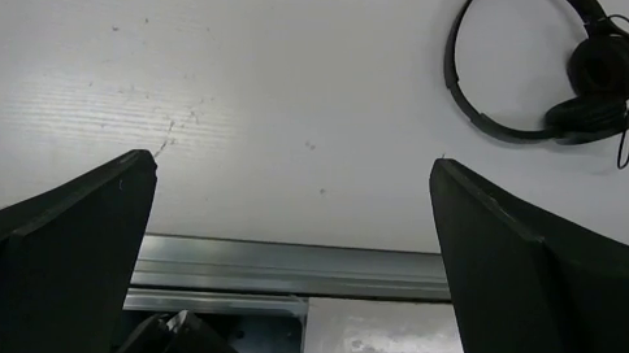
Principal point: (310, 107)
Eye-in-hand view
> With x right, y down, z forward as the camera axes, give the position of the black headphones relative to the gripper's fingertips in centimetres.
28.2, -5.4, 31.7
